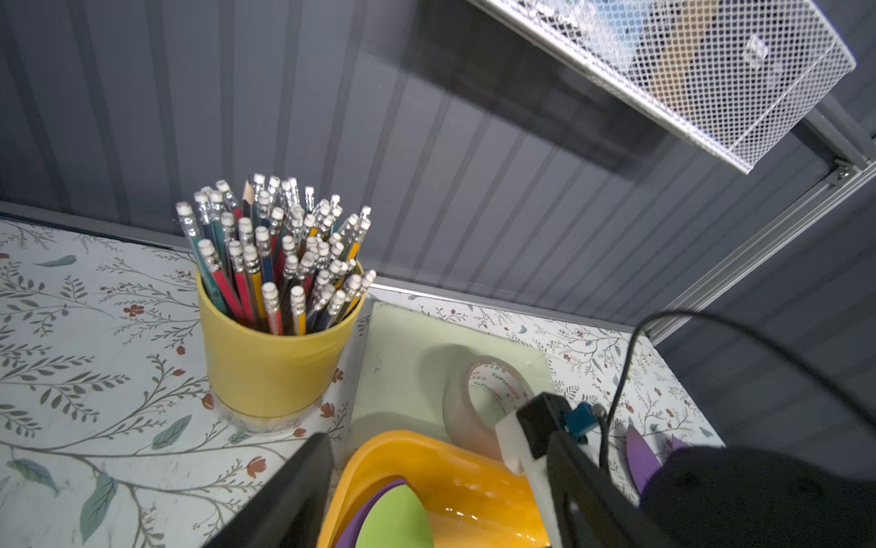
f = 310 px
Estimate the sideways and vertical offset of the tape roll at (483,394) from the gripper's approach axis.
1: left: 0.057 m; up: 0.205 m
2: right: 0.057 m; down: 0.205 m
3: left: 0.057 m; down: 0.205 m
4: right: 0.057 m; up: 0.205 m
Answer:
2: right: 0.057 m; down: 0.205 m
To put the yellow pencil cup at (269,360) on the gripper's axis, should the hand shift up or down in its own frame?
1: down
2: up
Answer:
1: down
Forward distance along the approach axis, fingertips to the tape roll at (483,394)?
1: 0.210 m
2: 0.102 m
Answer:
1: 0.210 m
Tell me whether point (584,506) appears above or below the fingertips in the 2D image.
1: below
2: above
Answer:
1: below
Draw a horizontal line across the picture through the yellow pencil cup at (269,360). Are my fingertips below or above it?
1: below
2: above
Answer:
1: below
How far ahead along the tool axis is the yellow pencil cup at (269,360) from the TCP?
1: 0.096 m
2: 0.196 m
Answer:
1: 0.096 m
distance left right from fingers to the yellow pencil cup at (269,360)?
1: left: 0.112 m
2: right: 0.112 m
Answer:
1: left: 0.112 m
